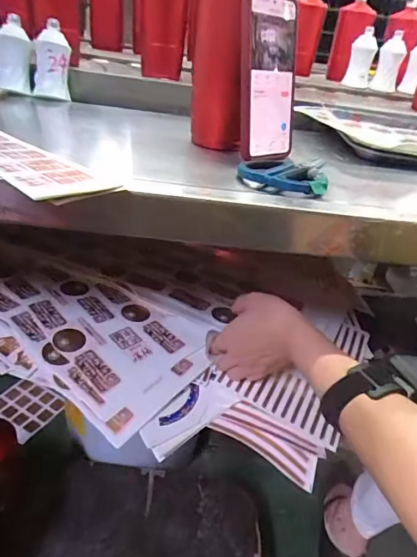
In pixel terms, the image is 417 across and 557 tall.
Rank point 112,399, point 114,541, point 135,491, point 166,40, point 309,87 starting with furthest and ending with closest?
point 309,87
point 166,40
point 135,491
point 114,541
point 112,399

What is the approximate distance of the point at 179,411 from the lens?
491mm

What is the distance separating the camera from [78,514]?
27.55 inches

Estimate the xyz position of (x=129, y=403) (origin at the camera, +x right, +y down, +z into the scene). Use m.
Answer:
(-0.089, 0.140, 0.478)

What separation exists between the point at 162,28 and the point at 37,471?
0.885 m

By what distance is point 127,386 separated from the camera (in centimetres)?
49.0

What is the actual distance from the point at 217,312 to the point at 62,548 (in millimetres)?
443

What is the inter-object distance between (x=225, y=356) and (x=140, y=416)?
11.6 cm

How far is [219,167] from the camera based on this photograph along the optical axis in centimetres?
46.5

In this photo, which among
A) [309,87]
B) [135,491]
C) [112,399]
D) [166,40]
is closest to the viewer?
[112,399]

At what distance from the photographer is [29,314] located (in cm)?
55.6

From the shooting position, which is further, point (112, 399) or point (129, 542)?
point (129, 542)

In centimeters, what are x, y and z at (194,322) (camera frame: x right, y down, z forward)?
(-2.0, 6.1, 58.2)

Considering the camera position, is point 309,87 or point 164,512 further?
point 309,87

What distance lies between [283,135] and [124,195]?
0.827ft

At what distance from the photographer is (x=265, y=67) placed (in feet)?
1.521

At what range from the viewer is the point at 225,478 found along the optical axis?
0.809 metres

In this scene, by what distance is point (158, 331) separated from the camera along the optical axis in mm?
570

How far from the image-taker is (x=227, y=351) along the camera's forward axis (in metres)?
0.488

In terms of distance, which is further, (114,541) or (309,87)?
(309,87)

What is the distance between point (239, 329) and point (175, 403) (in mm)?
117

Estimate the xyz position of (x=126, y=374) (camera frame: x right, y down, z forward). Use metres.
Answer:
(-0.097, 0.113, 0.501)

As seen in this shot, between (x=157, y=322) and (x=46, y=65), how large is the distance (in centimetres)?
46.8
